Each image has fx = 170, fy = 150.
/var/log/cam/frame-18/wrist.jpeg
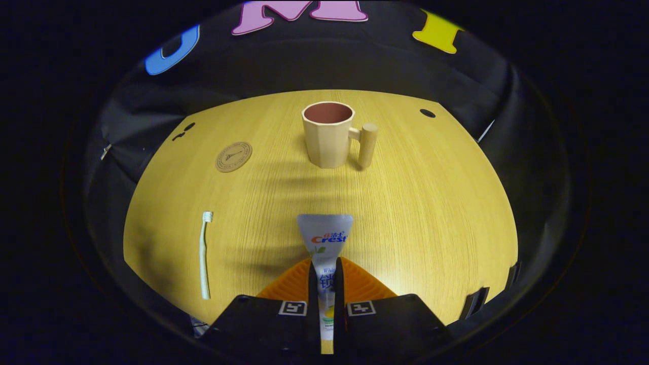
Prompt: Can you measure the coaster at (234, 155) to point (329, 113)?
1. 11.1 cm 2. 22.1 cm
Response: 2

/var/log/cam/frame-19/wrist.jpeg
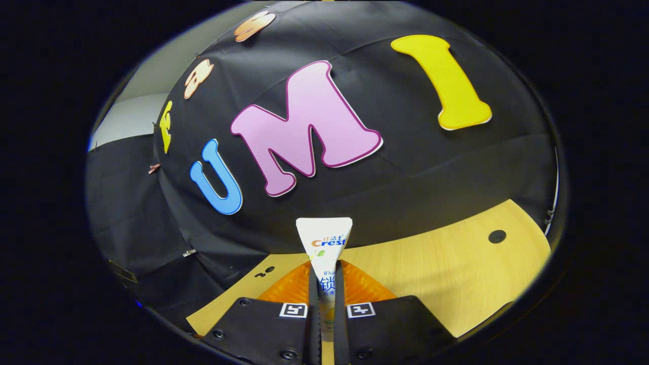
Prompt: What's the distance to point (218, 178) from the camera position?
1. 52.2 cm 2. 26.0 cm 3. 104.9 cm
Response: 1

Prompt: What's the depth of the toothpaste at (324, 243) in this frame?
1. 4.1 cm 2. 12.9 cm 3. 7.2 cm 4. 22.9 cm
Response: 2

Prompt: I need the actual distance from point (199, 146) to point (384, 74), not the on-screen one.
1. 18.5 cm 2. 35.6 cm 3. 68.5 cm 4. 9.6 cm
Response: 3

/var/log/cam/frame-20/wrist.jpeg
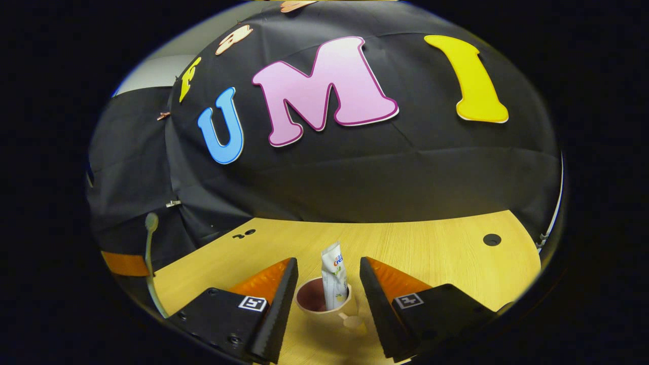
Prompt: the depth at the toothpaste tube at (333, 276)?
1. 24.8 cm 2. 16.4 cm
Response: 2

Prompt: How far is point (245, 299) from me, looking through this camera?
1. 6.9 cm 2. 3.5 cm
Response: 1

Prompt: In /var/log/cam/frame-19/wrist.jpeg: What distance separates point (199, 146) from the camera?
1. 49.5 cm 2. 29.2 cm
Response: 1

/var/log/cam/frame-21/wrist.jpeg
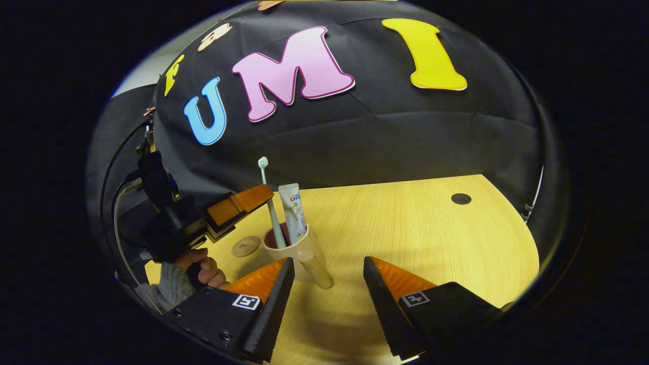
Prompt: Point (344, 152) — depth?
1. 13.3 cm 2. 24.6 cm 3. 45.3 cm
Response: 3

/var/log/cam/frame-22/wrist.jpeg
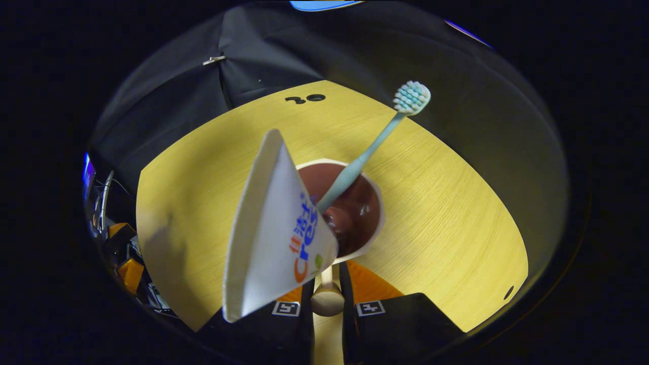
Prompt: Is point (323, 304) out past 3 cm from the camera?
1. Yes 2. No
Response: 1

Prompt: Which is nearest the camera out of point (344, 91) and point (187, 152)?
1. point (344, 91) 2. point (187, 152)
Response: 2

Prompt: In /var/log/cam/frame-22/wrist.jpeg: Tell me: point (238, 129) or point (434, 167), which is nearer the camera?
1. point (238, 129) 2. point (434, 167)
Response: 2

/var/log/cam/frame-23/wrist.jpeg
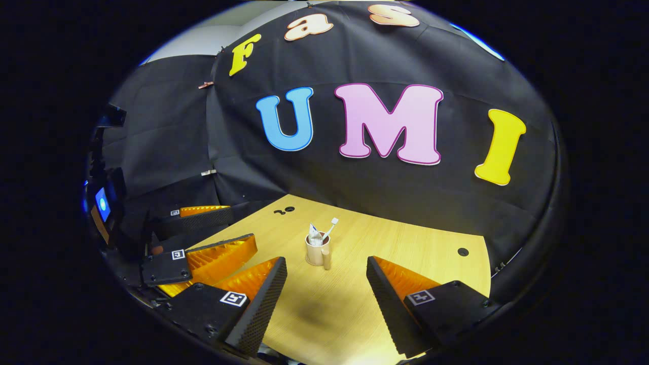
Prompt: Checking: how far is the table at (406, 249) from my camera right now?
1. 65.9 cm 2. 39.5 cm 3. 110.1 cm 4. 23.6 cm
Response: 2

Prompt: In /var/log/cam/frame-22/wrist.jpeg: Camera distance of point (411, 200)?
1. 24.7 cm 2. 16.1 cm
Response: 1

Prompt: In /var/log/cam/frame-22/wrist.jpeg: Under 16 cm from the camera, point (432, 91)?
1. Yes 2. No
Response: 2

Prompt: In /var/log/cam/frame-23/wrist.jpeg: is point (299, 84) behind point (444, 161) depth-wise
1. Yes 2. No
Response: 1

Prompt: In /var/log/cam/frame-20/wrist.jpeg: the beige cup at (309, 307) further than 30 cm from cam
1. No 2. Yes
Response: 1

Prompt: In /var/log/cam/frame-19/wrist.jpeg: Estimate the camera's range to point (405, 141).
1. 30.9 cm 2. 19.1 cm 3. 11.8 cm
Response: 1

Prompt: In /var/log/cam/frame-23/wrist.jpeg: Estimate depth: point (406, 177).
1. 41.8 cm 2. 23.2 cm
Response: 1

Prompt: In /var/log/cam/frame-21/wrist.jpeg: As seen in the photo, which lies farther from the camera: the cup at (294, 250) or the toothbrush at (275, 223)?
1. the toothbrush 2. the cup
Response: 1

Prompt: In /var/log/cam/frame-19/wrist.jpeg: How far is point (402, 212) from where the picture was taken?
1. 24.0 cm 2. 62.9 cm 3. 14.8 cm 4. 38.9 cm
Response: 4

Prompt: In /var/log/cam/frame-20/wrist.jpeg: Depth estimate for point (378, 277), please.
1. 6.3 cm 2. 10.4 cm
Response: 2

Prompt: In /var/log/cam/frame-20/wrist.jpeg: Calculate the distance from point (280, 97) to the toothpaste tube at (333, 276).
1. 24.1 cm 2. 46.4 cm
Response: 2

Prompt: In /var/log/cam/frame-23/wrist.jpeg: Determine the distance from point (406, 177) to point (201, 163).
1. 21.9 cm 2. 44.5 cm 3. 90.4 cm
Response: 3

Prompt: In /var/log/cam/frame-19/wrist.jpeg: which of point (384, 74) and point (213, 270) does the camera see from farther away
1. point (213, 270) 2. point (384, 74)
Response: 1

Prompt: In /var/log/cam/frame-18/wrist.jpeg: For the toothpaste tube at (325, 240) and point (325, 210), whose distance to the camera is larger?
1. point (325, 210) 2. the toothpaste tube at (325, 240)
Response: 1

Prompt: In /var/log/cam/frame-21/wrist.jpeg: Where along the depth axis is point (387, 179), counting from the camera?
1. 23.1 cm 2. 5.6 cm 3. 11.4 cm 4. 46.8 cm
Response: 4

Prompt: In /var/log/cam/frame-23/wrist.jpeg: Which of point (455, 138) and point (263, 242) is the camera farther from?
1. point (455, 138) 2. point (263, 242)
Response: 2

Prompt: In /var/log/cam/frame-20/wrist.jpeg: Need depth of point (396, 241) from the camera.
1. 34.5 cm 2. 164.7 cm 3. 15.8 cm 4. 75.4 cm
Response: 1

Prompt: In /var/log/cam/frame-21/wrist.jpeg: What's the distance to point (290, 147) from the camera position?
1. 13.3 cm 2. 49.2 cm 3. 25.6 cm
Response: 2

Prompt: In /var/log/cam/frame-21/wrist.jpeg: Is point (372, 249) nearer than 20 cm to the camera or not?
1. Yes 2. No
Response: 2

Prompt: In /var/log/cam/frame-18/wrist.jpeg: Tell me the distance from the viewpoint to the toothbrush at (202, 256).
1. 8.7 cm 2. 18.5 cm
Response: 2

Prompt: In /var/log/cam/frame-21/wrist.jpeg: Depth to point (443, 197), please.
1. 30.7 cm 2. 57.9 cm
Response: 1

